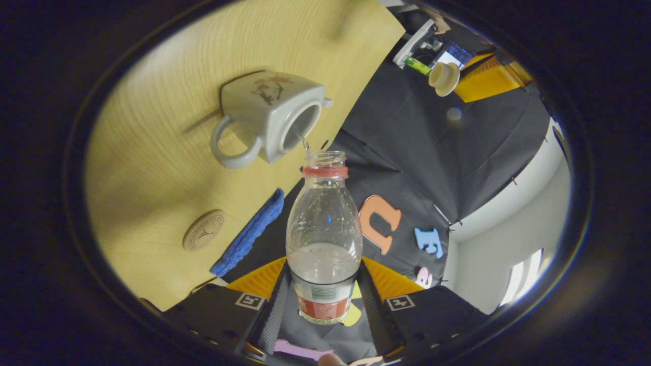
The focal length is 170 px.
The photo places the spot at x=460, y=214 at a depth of 1315 millimetres.
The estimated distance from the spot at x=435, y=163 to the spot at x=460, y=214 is 906 millimetres.
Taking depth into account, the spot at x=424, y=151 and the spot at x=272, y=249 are 1141 millimetres apart.
